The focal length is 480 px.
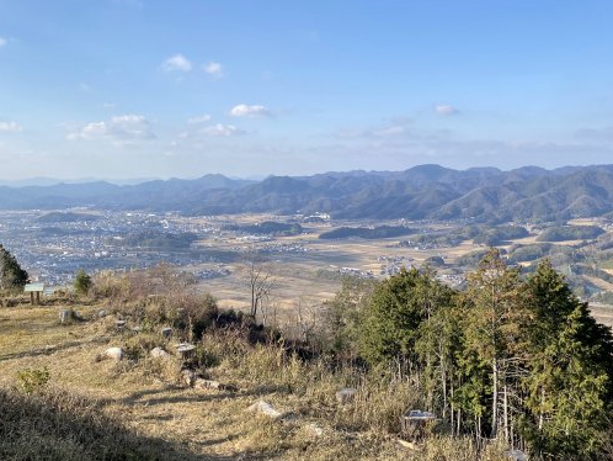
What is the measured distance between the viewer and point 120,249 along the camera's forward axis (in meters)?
69.0

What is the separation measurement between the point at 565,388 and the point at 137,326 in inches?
471

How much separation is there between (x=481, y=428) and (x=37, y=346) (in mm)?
13839

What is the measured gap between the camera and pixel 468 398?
15.6 meters

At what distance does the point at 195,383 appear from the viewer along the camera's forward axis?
9.26 meters

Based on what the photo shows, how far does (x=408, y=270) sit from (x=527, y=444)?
9.03 metres

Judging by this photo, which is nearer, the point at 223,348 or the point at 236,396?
the point at 236,396

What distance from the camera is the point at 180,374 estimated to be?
9.51 meters

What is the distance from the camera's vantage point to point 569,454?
40.3 feet

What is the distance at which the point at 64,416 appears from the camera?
5.34 meters

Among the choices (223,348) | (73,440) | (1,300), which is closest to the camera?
(73,440)

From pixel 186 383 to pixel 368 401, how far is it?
3629 mm

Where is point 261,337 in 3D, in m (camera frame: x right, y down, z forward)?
(-1.47, 3.51, 15.26)

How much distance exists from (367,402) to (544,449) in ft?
24.6

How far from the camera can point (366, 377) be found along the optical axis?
1069 centimetres

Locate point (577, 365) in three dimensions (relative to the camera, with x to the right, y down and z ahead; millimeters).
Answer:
(7320, 3672, 12740)

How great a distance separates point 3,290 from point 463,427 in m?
18.2

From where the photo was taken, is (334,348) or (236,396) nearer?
(236,396)

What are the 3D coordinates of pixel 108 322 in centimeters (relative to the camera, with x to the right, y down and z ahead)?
(-551, 258, 1300)

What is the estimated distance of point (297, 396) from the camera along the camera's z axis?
8990 mm

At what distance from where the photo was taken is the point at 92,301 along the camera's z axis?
1639 centimetres

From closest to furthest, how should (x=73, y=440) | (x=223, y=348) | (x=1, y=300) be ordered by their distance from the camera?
(x=73, y=440), (x=223, y=348), (x=1, y=300)

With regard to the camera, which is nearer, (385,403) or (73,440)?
(73,440)
